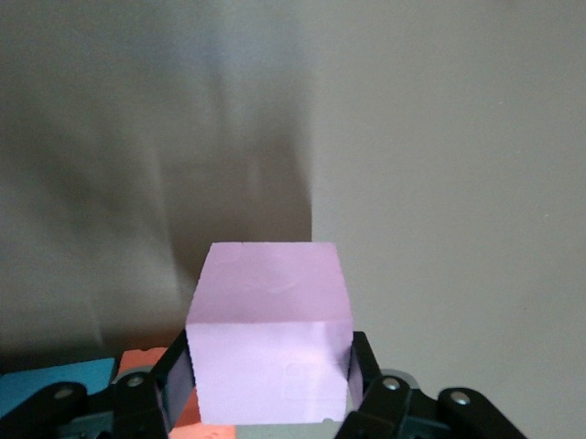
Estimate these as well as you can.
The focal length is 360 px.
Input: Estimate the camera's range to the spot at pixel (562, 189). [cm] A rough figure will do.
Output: About 25 cm.
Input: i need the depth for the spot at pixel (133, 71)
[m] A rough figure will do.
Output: About 0.16 m.
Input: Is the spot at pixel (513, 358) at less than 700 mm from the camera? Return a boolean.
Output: True
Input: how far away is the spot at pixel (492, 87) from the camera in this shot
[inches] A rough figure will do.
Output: About 8 in.
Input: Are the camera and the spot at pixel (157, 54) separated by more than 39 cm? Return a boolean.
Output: False
